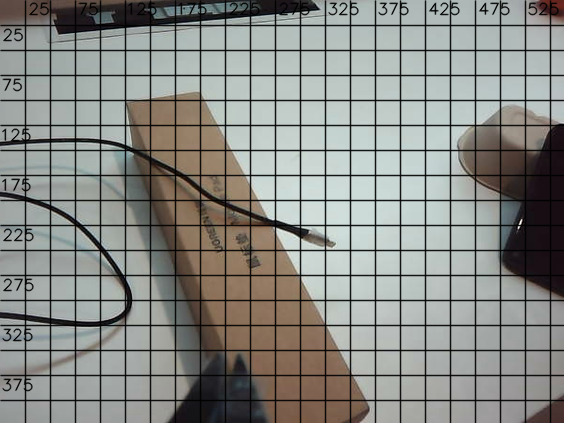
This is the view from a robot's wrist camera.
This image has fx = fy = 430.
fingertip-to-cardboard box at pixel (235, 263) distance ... 19.0 centimeters.
